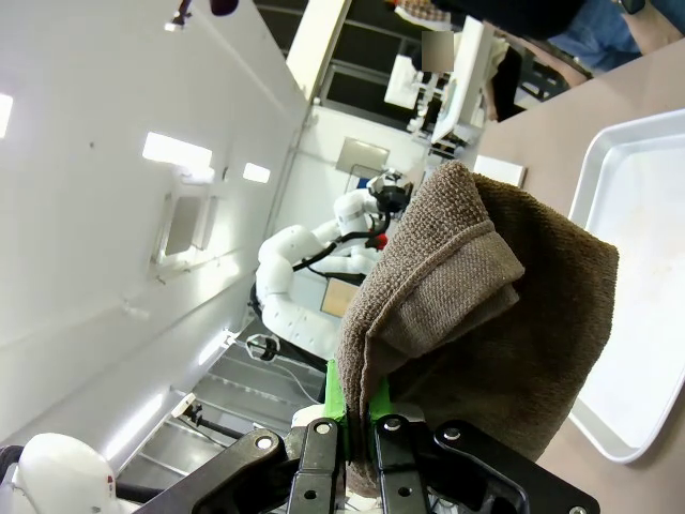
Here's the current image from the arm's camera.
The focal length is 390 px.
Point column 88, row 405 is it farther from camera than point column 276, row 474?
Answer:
yes
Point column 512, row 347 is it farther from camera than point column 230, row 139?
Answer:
no
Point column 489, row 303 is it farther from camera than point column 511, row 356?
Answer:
no
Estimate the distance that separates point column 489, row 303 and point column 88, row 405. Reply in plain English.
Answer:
~3.035 meters
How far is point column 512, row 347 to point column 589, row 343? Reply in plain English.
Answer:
Around 0.030 meters.
